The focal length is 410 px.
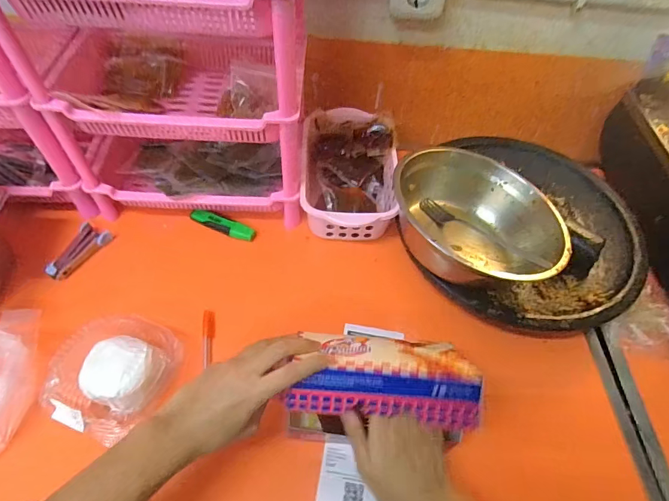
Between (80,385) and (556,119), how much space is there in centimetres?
83.1

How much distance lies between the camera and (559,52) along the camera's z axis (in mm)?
676

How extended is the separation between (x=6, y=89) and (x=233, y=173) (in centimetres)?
27.4

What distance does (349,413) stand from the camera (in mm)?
408

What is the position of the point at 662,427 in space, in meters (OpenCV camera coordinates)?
(0.411, 0.223, 0.517)

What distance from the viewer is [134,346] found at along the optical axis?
17.70 inches

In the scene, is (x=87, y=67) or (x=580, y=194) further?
(x=580, y=194)

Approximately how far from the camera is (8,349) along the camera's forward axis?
430 millimetres

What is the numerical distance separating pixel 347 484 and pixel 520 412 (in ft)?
0.860

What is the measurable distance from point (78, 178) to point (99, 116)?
0.136 metres

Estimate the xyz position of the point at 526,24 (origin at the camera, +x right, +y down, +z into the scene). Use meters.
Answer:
(0.299, -0.353, 0.643)

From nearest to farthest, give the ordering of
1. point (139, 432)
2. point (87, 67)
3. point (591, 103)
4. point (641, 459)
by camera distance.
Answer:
point (139, 432)
point (641, 459)
point (87, 67)
point (591, 103)

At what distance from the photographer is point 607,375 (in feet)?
1.715

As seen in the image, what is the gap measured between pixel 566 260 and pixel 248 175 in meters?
0.443

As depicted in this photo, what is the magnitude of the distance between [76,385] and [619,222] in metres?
0.725

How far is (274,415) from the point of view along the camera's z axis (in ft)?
1.514

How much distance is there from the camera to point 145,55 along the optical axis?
542mm

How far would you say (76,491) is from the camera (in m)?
0.296

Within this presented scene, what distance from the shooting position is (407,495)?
0.365 meters

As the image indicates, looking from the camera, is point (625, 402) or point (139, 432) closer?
point (139, 432)

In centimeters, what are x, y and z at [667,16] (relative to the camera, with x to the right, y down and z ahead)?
(48.1, -33.8, 59.4)

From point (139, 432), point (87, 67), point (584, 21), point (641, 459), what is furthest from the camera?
point (584, 21)

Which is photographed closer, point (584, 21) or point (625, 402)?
point (625, 402)
